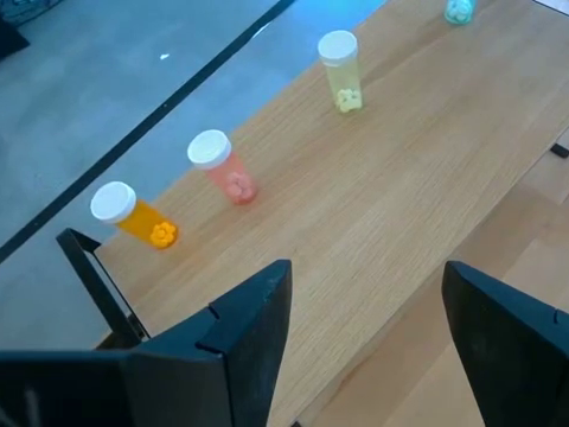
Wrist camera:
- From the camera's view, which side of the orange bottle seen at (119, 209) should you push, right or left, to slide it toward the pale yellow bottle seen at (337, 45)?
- Left.
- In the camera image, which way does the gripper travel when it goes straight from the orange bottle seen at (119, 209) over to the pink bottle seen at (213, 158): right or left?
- Right.
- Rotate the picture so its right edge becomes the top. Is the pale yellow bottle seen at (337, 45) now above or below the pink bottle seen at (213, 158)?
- Above.
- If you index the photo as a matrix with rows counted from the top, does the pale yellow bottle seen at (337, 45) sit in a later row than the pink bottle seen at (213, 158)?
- No.
